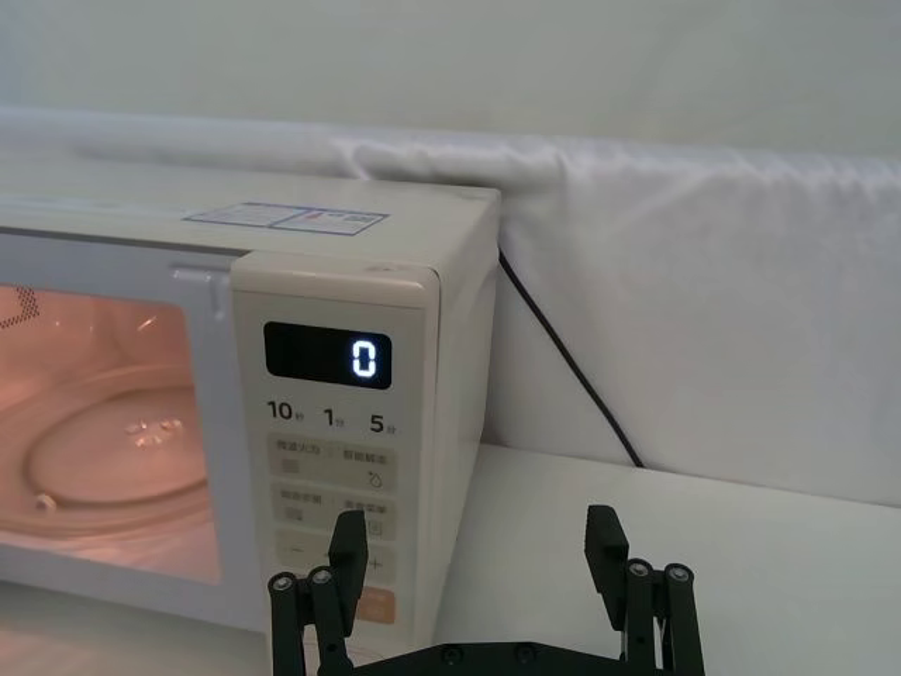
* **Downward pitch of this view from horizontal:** 22 deg
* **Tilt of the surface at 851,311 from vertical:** 1 deg
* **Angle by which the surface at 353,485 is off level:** 89 deg
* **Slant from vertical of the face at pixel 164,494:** 87 deg
